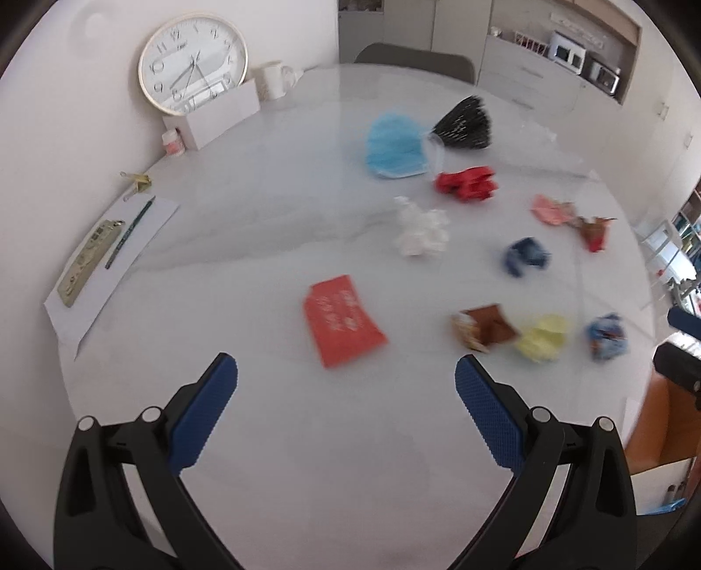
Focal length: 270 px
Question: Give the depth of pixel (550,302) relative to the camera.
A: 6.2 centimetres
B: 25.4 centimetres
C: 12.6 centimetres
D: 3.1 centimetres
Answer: B: 25.4 centimetres

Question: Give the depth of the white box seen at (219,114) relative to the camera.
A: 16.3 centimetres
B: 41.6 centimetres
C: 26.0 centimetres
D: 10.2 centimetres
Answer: B: 41.6 centimetres

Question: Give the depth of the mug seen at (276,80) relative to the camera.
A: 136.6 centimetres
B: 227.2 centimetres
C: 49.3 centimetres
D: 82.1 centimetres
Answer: C: 49.3 centimetres

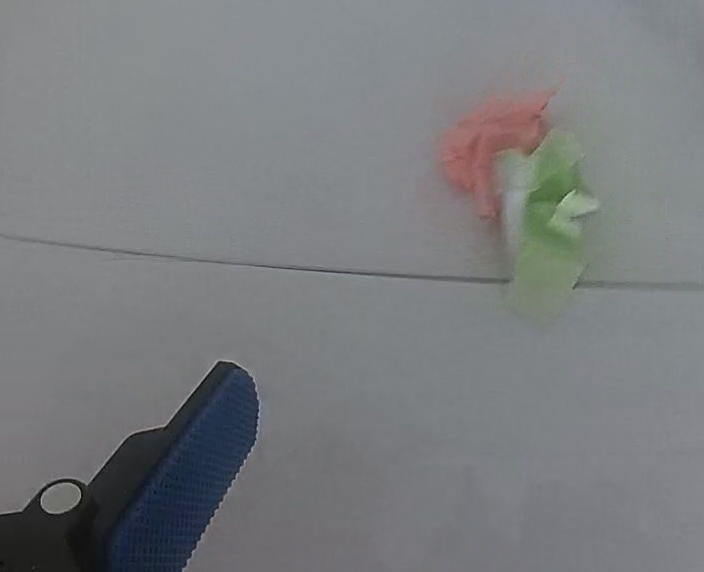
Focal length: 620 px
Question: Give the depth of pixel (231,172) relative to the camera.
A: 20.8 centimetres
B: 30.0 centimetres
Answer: B: 30.0 centimetres

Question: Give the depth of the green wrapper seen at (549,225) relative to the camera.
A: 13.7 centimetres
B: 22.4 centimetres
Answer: B: 22.4 centimetres

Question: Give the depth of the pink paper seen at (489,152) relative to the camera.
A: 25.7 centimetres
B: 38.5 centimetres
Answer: A: 25.7 centimetres

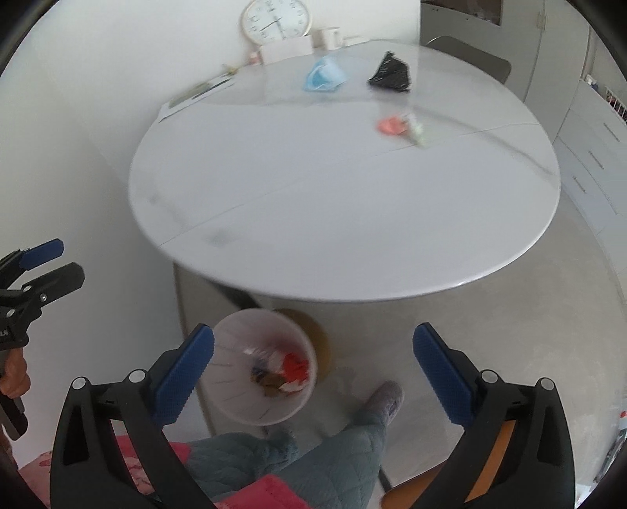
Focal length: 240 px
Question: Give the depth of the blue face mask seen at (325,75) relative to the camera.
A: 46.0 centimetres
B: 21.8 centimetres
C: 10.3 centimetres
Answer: A: 46.0 centimetres

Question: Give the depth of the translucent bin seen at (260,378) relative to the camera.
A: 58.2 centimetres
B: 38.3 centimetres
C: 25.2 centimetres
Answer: A: 58.2 centimetres

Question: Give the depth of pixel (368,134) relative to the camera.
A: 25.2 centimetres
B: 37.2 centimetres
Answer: B: 37.2 centimetres

